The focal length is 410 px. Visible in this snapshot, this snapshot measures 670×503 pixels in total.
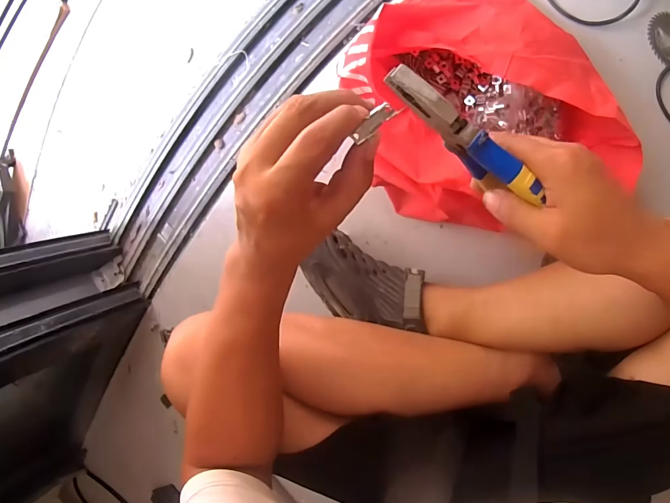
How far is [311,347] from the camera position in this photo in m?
0.425

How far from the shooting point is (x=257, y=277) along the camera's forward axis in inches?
11.63

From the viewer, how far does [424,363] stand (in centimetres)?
43.8

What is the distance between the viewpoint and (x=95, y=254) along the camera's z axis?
0.713 meters

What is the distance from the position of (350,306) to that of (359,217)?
0.478 feet

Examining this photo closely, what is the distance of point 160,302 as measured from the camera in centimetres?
73.4

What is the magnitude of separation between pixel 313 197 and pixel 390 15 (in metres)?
0.291

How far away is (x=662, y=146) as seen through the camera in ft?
1.351

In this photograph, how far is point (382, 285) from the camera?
0.494 metres

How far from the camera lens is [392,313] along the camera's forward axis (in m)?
0.487

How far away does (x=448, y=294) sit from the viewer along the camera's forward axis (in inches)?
18.02

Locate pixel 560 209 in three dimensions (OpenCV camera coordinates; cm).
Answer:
(13.8, -2.7, 22.3)

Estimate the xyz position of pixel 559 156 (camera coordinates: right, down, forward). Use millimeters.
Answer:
(139, -61, 223)

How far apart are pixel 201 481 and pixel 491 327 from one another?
13.23 inches

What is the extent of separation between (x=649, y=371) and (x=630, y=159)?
250 mm

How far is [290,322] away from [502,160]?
293 millimetres

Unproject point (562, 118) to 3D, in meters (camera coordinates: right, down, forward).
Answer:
(0.288, -0.176, 0.446)
